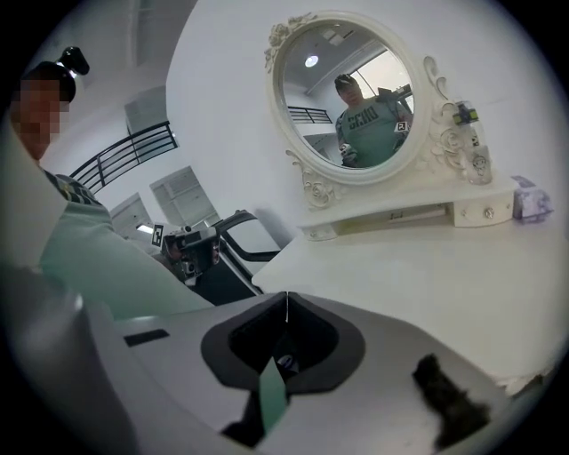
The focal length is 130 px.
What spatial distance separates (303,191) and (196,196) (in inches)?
145.90

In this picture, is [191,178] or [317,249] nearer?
[317,249]

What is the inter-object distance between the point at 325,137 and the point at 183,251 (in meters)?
0.601

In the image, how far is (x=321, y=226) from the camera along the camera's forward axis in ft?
1.723

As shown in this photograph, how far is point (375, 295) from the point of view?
0.762 feet

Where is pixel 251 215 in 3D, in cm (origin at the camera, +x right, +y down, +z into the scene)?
(-23.9, -7.7, 86.5)

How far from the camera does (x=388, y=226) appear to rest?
39.5 centimetres

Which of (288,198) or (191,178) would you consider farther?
(191,178)

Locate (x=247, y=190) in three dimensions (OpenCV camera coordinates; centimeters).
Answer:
(-32.6, -29.9, 105.2)

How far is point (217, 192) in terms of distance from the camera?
1.570m

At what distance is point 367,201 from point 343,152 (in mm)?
205

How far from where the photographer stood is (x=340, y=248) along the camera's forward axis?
1.481 ft

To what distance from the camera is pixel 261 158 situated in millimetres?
748

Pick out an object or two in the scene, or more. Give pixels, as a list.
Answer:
- shallow drawer (483,213)

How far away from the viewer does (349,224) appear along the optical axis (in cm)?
50.5

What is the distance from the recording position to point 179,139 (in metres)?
1.663

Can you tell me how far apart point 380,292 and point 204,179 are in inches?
86.58

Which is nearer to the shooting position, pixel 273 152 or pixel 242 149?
pixel 273 152
